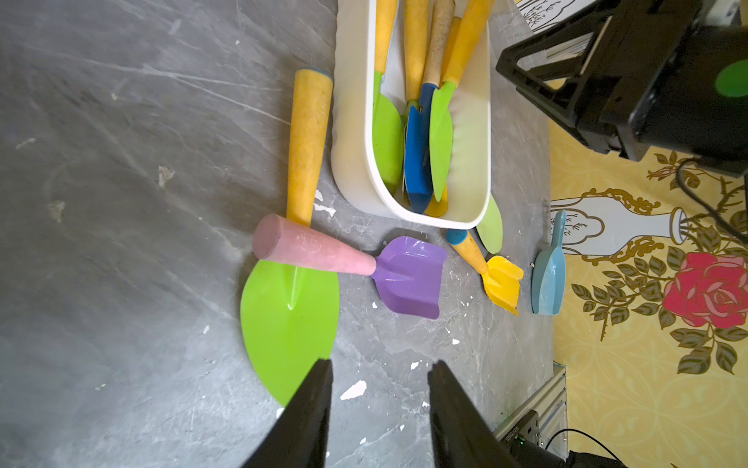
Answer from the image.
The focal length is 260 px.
Q: If I want to set a napkin beside the yellow handle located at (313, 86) on the side away from the green blade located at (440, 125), which side of the yellow handle is that in the image, right or left?
A: Left
Q: Moving the green blade and the yellow handle only sideways so that one eclipses the other as seen from the camera, which does the eclipsing, the green blade or the yellow handle?
A: The yellow handle
Q: Going left to right through the image, is the green blade the first of the green blade and the yellow handle you would count?
A: No
Q: If you swept your eyes down from the top edge of the picture, which of the yellow handle or the purple shovel would you come to first?
A: The yellow handle
Q: With y measured upward from the image's bottom edge, is the y of the yellow handle less than the y of the purple shovel?
A: No
